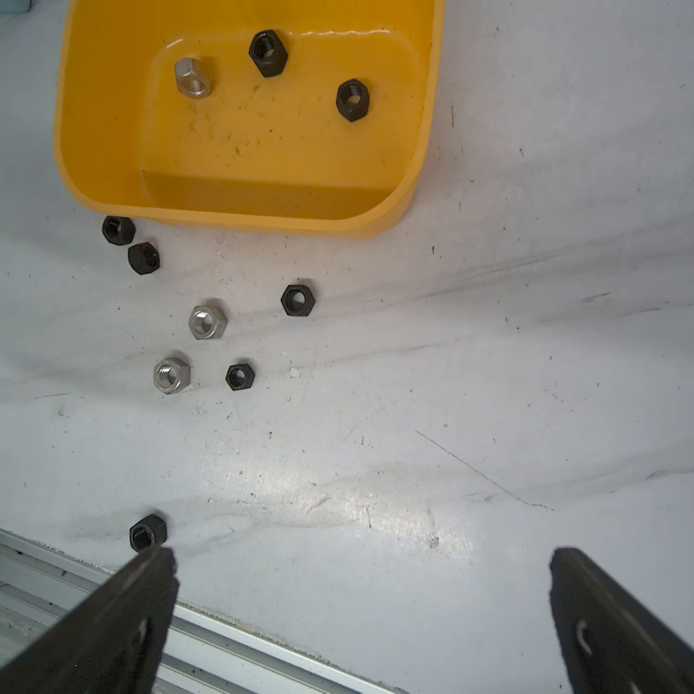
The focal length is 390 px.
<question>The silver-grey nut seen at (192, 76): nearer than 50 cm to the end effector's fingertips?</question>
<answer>yes</answer>
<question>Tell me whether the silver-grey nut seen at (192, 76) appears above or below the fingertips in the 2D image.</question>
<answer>above</answer>
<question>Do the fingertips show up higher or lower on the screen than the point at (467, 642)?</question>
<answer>higher</answer>
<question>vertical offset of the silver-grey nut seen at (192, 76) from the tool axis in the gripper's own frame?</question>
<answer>up: 12.7 cm</answer>
